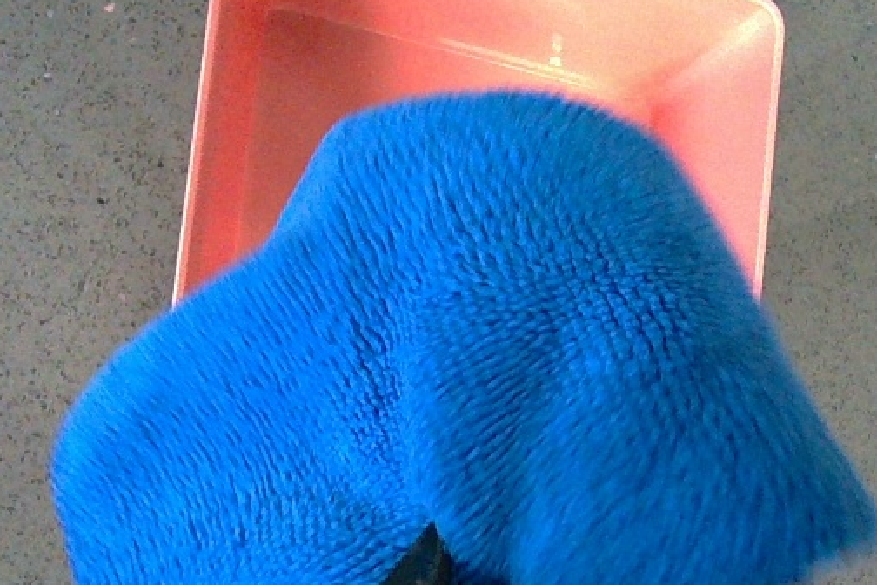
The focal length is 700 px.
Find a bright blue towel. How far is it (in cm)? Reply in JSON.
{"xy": [453, 430], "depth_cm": 9.3}
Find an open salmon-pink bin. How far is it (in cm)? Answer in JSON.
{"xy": [486, 47], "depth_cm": 36.0}
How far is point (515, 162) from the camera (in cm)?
10.4
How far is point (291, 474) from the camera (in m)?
0.115
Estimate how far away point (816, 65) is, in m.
0.451
